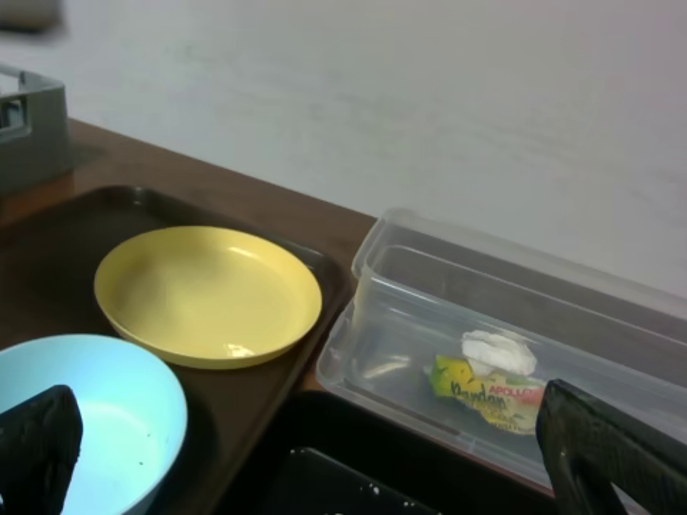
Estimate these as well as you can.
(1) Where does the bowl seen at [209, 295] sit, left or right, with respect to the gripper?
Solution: left
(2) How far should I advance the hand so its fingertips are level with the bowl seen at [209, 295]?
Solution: 27.6 centimetres
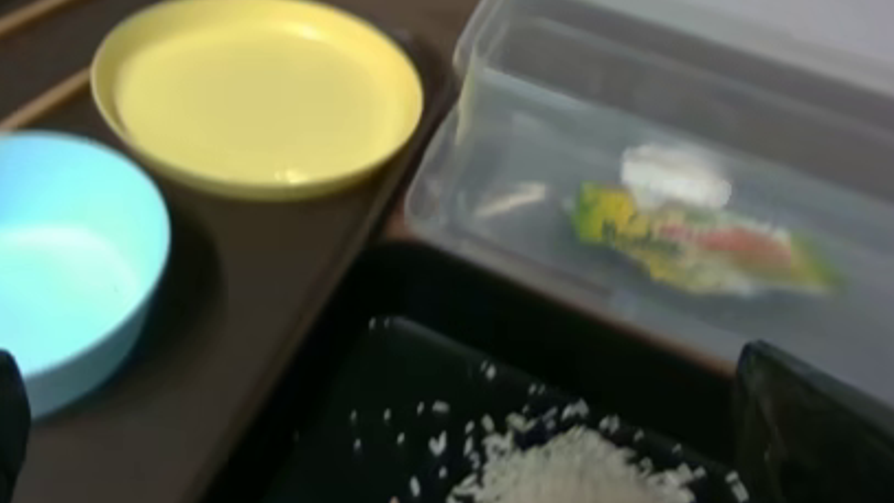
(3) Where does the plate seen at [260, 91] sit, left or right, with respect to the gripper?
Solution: left
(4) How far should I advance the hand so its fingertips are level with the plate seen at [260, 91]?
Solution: 32.5 centimetres
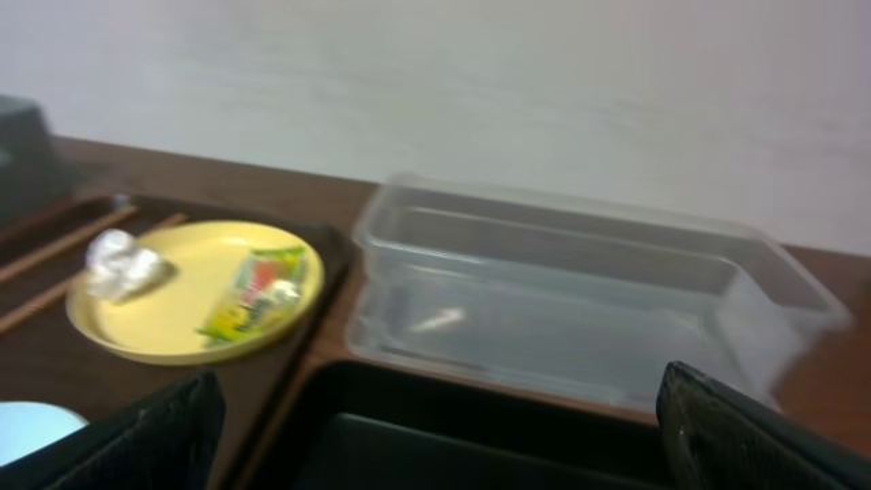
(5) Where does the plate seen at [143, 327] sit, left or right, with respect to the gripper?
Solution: left
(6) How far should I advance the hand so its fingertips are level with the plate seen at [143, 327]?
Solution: 20.0 centimetres
